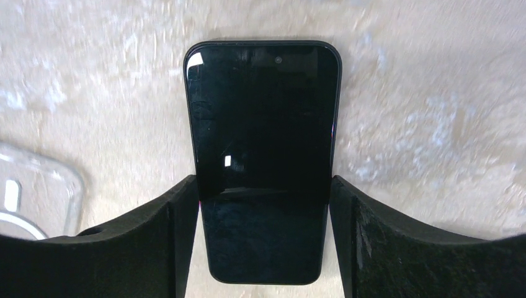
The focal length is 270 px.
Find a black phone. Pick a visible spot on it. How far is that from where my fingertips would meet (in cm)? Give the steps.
Where the fingertips would meet: at (265, 181), depth ≈ 15.0 cm
Black phone: at (262, 84), depth ≈ 12.4 cm
Forward = object depth − fingertip depth = 12.4 − 15.0 = -2.6 cm
Right of the fingertips ≈ -0.1 cm
Down from the fingertips ≈ -4.7 cm
Distance = √(forward² + right² + down²) = √((-2.6)² + (-0.1)² + (-4.7)²) = 5.4 cm
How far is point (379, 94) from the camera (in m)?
0.134
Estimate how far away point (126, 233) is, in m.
0.072
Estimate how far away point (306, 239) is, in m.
0.157
